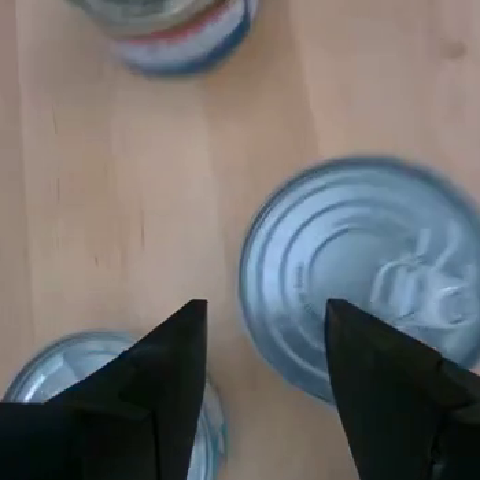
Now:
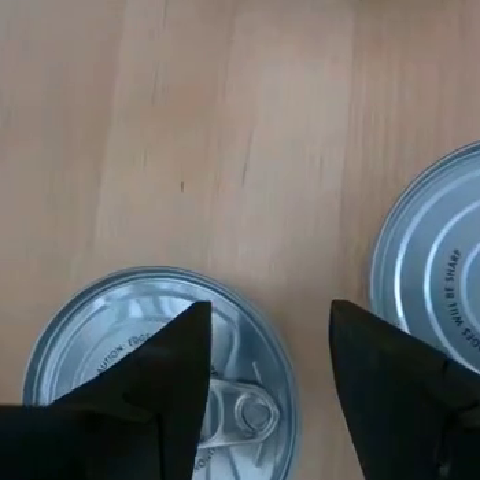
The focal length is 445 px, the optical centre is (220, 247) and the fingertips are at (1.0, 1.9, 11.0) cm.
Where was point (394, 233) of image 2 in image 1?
[254, 259]
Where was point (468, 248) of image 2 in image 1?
[309, 259]
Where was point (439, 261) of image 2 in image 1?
[290, 274]
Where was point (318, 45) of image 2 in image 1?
[179, 123]
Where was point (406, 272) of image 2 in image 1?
[269, 290]
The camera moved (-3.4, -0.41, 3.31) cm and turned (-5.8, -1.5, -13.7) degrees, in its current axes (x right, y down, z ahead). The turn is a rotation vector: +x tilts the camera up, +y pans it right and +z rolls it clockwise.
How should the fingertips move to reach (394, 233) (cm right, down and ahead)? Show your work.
Match in image 1: (254, 259)
Lens distortion: small
Without the rotation = (254, 259) rotated by (5.8, 1.5, 13.7) degrees = (267, 223)
Parallax in x = 267 - 394 = -127 px
Pixels from centre = 267 - 220 = 47 px
Depth = (focal length * move right - pixels from centre * move ahead) / parallax = (445 * (-3.4) - 47 * 3.31) / (-127) = (-1513 - 155.57) / (-127) = -1668.57 / (-127) = 13.1 cm
Right of the camera = (x - centre x) * depth / focal length = (394 - 220) * 13.1 / 445 = 5.1 cm
Down from the camera = (y - centre y) * depth / focal length = (233 - 247) * 13.1 / 445 = -0.4 cm
Offset = (right, down, depth) - fingertips = (5.1, -0.4, 13.1) - (1.0, 1.9, 11.0) = (4.1, -2.3, 2.1) cm
Between the fingers? no
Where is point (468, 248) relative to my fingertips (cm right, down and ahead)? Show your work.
Match in image 1: (309, 259)
Lens distortion: small
Without the rotation = (309, 259) rotated by (5.8, 1.5, 13.7) degrees = (321, 237)
Parallax in x = 321 - 468 = -147 px
Pixels from centre = 321 - 220 = 101 px
Depth = (focal length * move right - pixels from centre * move ahead) / parallax = (445 * (-3.4) - 101 * 3.31) / (-147) = (-1513 - 334.31) / (-147) = -1847.31 / (-147) = 12.6 cm
Right of the camera = (x - centre x) * depth / focal length = (468 - 220) * 12.6 / 445 = 7.0 cm
Down from the camera = (y - centre y) * depth / focal length = (248 - 247) * 12.6 / 445 = 0.0 cm
Offset = (right, down, depth) - fingertips = (7.0, 0.0, 12.6) - (1.0, 1.9, 11.0) = (6.0, -1.9, 1.6) cm
Between the fingers? no
